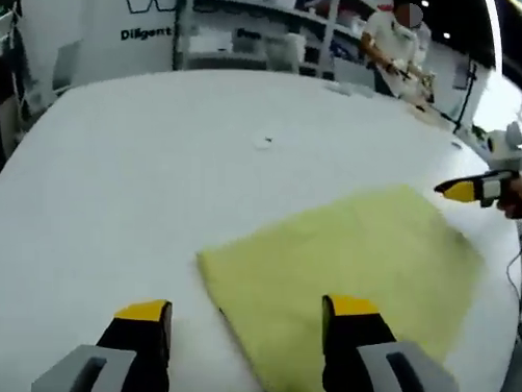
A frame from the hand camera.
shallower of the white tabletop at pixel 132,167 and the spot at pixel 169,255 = spot at pixel 169,255
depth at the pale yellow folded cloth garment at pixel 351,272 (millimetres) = 183
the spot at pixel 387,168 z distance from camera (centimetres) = 36.8
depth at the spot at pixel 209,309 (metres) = 0.141
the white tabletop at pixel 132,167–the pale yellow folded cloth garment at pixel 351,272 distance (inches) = 10.7
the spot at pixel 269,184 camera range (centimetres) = 26.2
